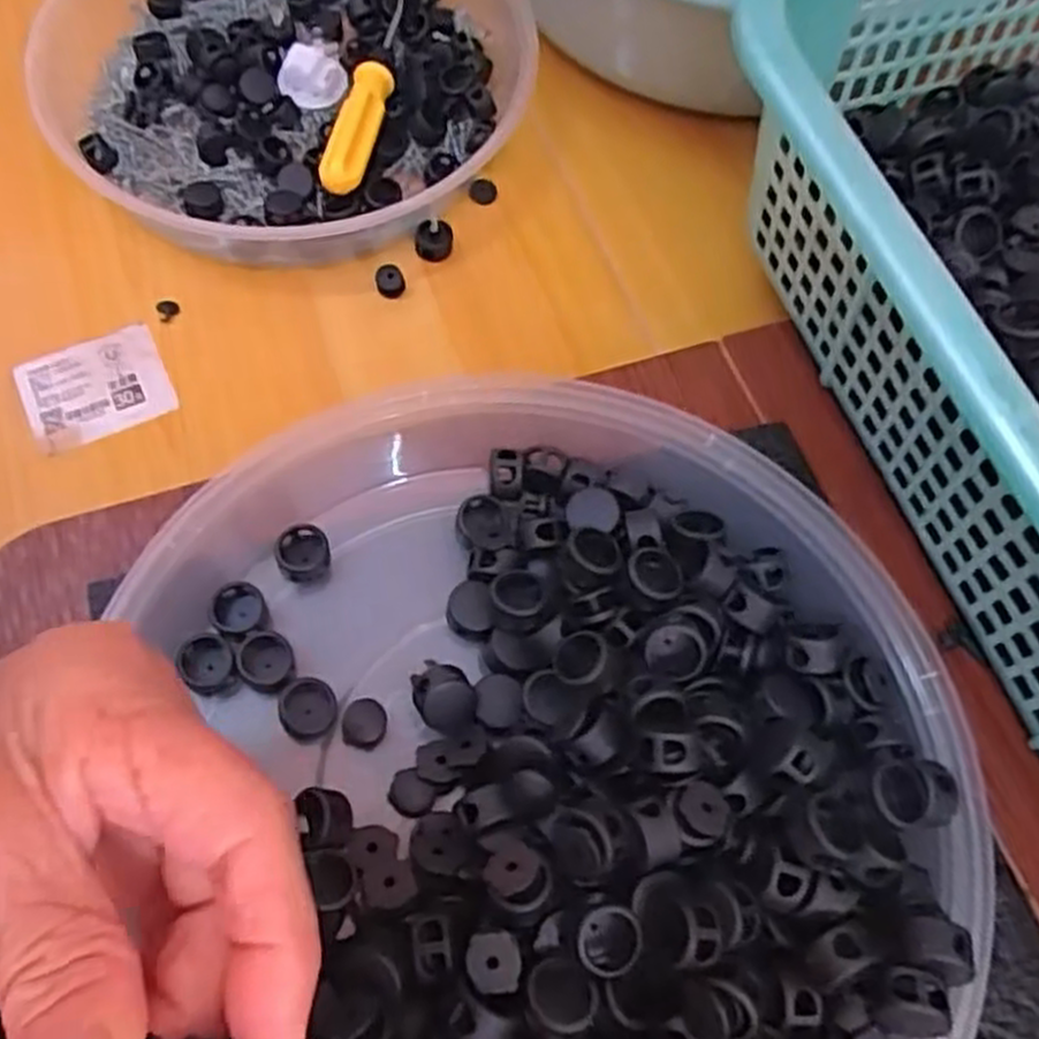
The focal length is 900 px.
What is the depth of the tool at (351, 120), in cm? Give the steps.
Edges: (378, 62), (332, 195)
Real span across the line of sight ~ 6.5 cm
Span in the image = sqrt((378 - 332)**2 + (195 - 62)**2) = 141 px
Distance from the camera = focal length * real span / span in the image = 900 * 6.5 / 141 = 41.5 cm
